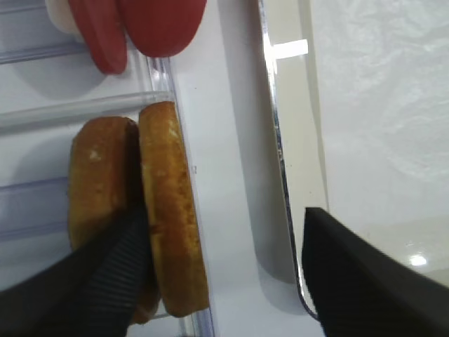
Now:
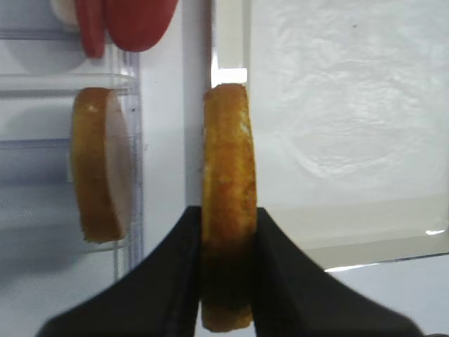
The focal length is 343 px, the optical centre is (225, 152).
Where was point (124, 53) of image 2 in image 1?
[153, 59]
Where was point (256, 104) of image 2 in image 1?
[327, 98]
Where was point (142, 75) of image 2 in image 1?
[179, 82]
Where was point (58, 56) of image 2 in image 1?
[75, 75]
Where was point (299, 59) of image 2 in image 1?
[381, 29]
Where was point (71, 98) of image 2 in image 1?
hidden
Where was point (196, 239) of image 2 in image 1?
on the gripper
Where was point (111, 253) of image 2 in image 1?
hidden
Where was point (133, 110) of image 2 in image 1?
hidden
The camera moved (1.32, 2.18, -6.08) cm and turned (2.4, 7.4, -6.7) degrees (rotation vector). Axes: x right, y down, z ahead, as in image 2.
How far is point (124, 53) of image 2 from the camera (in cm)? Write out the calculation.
Same point in image 1: (153, 59)
Lens distortion: small
With the camera's turn undone = (153, 59) rotated by (-2.4, -7.4, 6.7) degrees = (117, 61)
Parallax in y = 61 − 53 = 8 px, too small to triangulate
Depth ≈ 26.5 cm
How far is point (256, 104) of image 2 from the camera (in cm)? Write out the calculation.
Same point in image 1: (327, 98)
Lens distortion: small
With the camera's turn undone = (327, 98) rotated by (-2.4, -7.4, 6.7) degrees = (285, 123)
Parallax in x = 285 − 256 = 29 px
Pixels from centre = 285 − 225 = 60 px
Depth = (focal length × move right − pixels from centre × move ahead) ÷ parallax = (343 × 1.32 − 60 × (-6.08)) ÷ 29 = (452.76 − (-364.8)) ÷ 29 = 817.56 ÷ 29 = 28.2 cm
